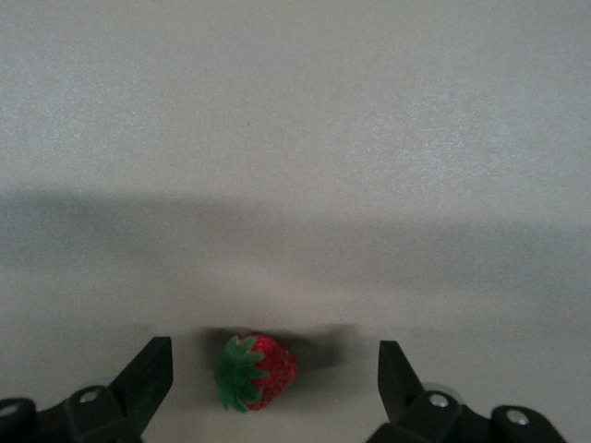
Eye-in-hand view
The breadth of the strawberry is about 0.034 m.
